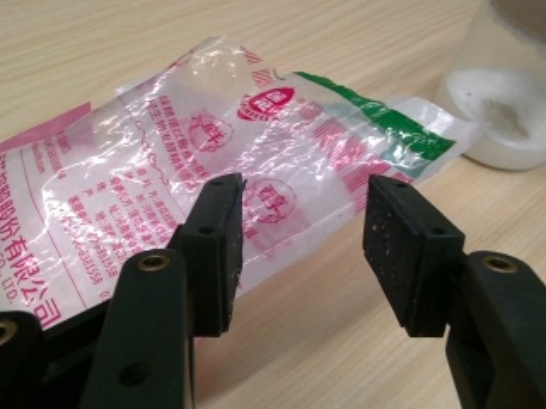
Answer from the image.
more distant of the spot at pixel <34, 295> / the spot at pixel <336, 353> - The spot at pixel <336, 353>.
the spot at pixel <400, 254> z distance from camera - 9 cm.
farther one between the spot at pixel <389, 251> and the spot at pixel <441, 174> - The spot at pixel <441, 174>.
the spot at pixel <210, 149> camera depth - 16 cm.
